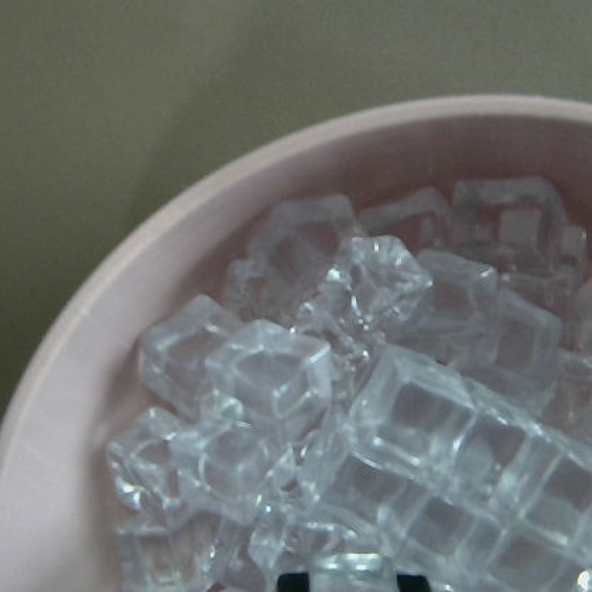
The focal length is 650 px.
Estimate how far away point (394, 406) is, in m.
0.164
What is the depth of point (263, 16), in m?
0.207
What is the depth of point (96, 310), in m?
0.124
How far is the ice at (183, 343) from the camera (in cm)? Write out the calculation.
True size ≈ 2.9 cm
Endpoints: (159, 394), (207, 296)
Size in pixels = √((207 − 159)² + (394 − 296)²) = 109 px
Distance from the camera = focal length × true size / size in pixels = 650 × 2.9 / 109 = 17.3 cm
